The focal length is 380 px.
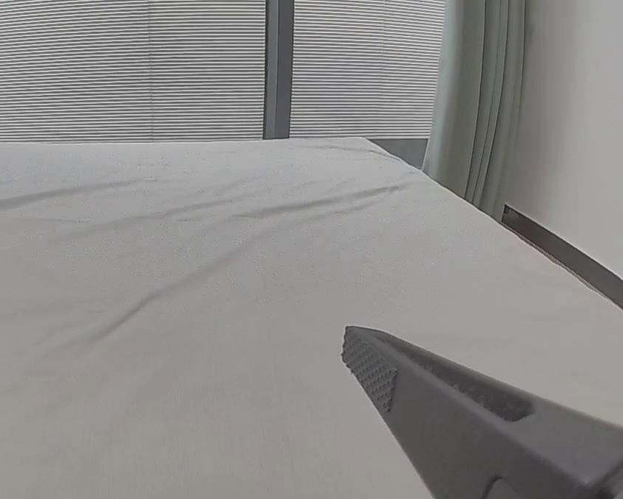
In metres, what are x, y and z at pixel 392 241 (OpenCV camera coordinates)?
(0.166, -0.014, 0.828)

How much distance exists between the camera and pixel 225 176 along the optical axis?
1.043m

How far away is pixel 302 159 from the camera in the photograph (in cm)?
125.8

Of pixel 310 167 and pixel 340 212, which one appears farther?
pixel 310 167

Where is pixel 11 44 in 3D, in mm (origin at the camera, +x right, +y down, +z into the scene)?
(-1122, -758, 996)

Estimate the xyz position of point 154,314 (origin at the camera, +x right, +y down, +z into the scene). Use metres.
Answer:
(-0.219, 0.102, 0.530)

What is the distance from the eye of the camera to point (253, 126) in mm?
1561

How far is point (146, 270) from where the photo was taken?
61.5 cm

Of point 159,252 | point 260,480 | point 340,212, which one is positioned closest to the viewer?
point 260,480

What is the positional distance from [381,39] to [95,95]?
3.960ft

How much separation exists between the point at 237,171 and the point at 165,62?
641mm

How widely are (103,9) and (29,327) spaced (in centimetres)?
127.0

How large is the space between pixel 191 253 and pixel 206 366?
266 mm

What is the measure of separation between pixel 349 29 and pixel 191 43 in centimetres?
64.3

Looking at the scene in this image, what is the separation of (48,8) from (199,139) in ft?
2.736

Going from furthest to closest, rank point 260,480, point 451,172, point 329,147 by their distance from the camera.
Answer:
point 451,172 → point 329,147 → point 260,480

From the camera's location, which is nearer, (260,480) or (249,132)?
(260,480)

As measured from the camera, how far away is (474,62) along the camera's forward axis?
1.482 m

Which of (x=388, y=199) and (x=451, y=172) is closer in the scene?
(x=388, y=199)

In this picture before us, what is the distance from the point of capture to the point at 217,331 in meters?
0.530

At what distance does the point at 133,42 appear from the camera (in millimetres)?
1203

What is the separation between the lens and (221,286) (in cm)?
62.0

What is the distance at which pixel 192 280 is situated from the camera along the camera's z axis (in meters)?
0.617
